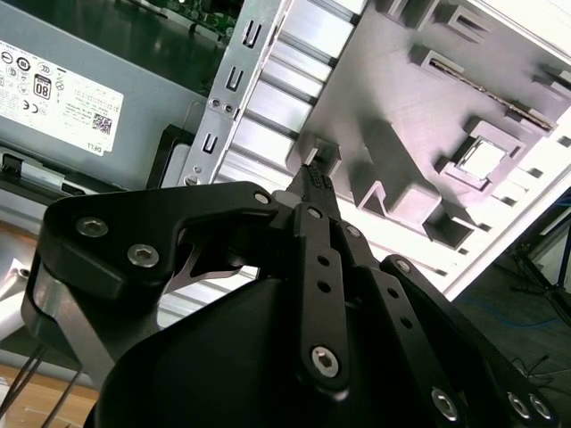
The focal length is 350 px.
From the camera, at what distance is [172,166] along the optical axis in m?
0.203

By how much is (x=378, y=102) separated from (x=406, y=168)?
0.113 m

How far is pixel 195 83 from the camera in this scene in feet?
0.667

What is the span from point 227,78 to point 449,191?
0.303 metres

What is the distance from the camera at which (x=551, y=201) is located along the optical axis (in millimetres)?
398

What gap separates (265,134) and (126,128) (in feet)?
0.600

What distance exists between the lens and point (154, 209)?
0.090 m

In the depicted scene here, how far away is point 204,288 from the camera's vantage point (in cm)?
45.9

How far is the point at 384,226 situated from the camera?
16.72 inches

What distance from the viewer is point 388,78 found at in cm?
32.9

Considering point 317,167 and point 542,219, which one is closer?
point 317,167

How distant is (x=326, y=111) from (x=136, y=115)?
20.1cm

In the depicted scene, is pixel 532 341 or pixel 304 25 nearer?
pixel 304 25

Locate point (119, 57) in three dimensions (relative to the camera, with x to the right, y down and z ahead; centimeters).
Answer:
(-8.7, -8.1, 18.4)

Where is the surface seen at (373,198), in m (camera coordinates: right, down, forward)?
(0.097, -0.015, 0.387)

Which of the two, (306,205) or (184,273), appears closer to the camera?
(184,273)

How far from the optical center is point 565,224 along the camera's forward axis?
1242mm

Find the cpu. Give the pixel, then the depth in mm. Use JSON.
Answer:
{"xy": [485, 159], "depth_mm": 353}
